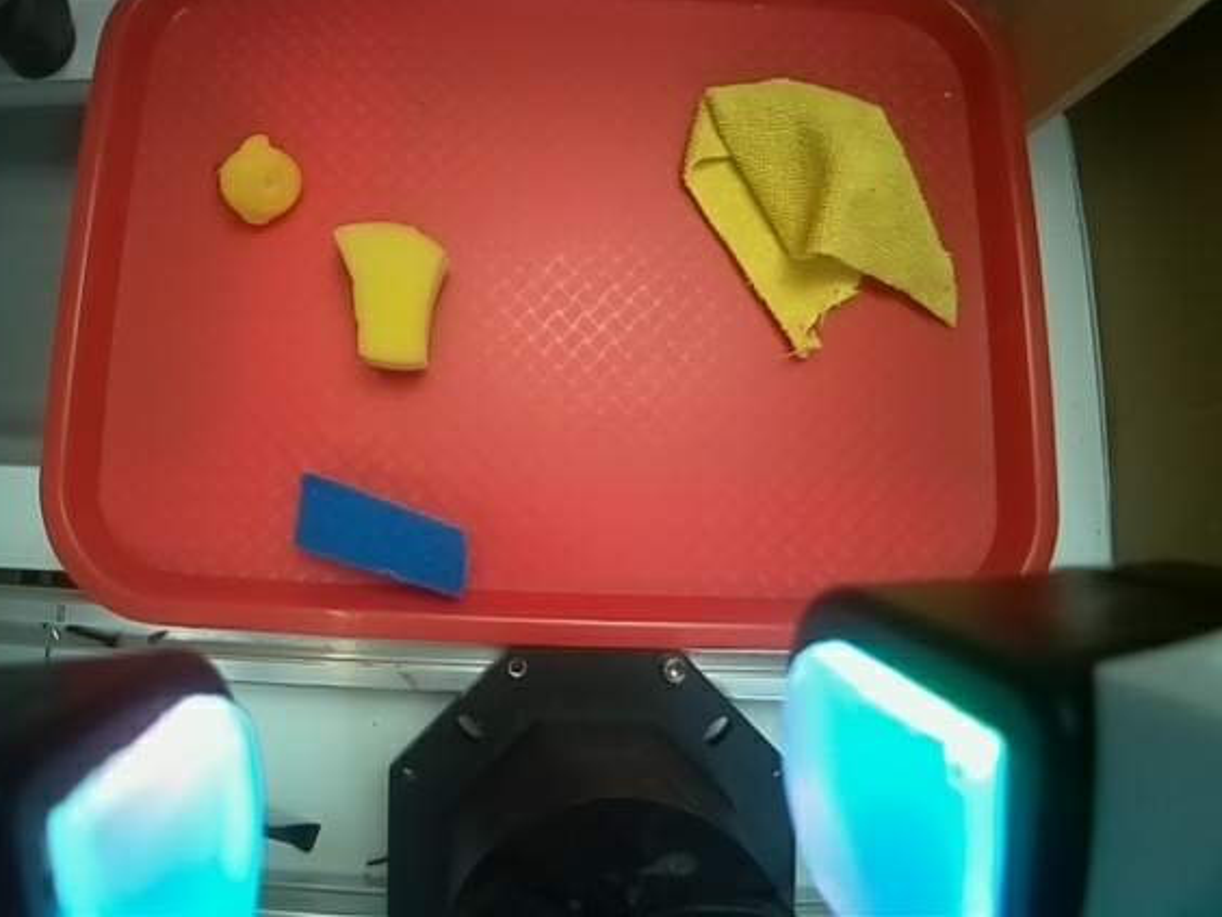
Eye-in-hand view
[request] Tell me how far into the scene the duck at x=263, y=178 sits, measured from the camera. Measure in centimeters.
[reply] Depth: 29.8cm.
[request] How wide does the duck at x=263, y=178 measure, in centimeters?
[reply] Looks like 3.2cm.
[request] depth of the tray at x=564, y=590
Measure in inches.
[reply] Depth: 11.5in.
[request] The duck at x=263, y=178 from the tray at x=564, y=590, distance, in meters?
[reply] My estimate is 0.213m.
